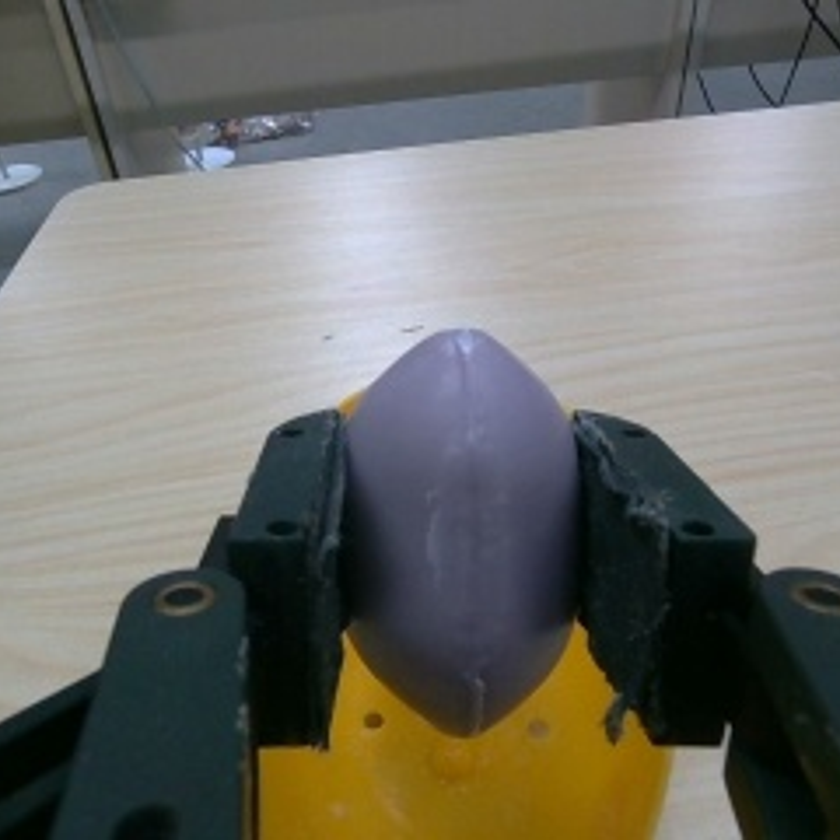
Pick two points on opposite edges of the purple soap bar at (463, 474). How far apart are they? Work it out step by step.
Actual size: about 4.7 cm
Endpoints: (463, 330), (463, 733)
Size in the image = 733 - 330 = 403 px
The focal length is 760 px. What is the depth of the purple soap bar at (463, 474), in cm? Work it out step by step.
Depth = focal length * actual size / size in the image = 760 * 4.7 / 403 = 8.9 cm
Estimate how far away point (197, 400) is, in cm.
26.7
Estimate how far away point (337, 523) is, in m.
0.085
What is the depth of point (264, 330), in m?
0.302
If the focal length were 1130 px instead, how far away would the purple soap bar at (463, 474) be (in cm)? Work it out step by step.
Depth = focal length * actual size / size in the image = 1130 * 4.7 / 403 = 13.2 cm
